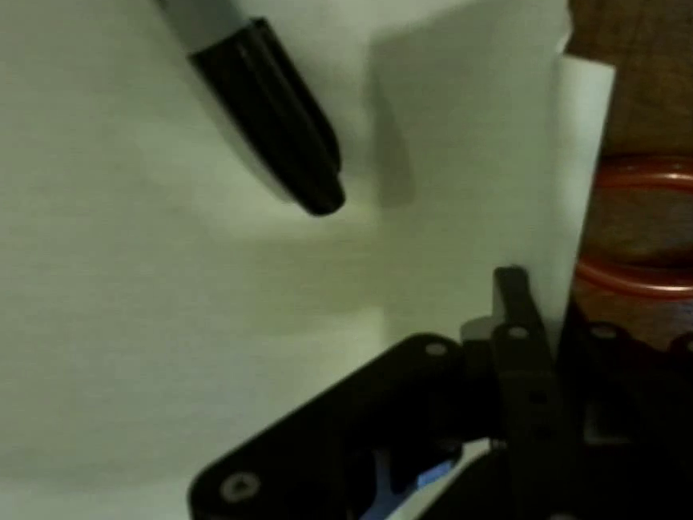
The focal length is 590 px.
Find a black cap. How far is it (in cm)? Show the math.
Location: (270, 114)
Opposite edges: (227, 38), (335, 211)
Apparent size = √((335 - 227)² + (211 - 38)²) = 204 px
True size ≈ 5.0 cm
Distance = focal length · true size / apparent size = 590 · 5.0 / 204 = 14.5 cm
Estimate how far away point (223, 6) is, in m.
0.12
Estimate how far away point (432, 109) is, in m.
0.15
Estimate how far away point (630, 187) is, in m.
0.17
